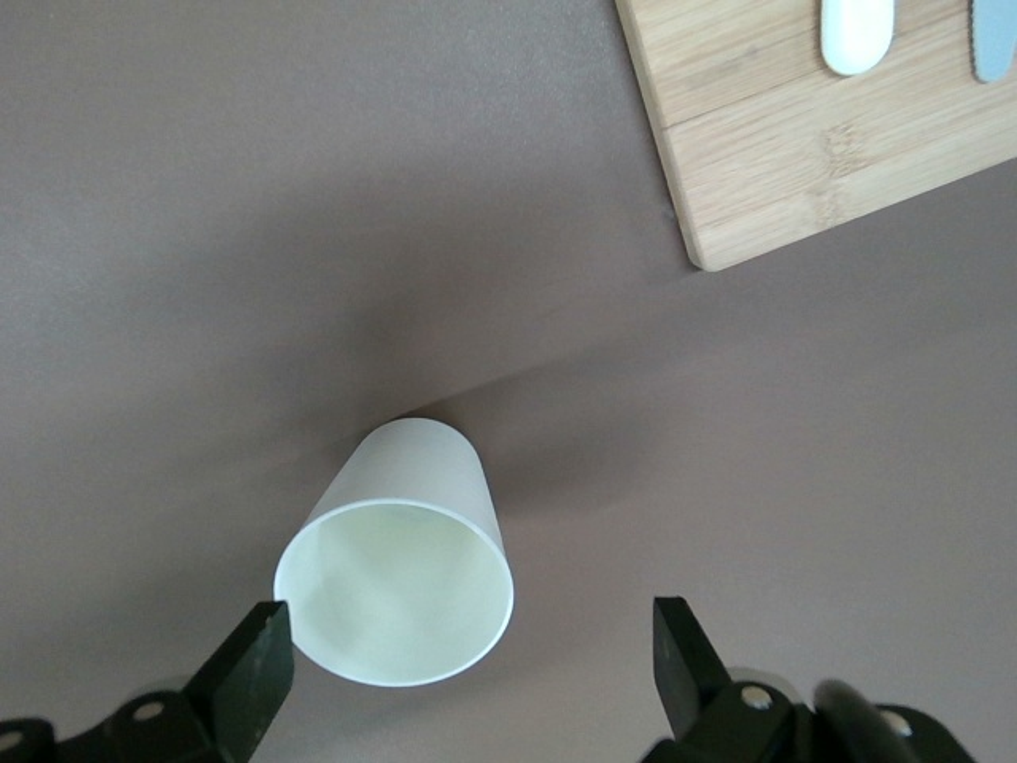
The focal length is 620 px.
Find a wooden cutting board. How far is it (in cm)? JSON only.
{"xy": [795, 143], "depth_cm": 21.4}
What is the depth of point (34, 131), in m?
0.213
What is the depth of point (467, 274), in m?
0.241
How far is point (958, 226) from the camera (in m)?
0.244
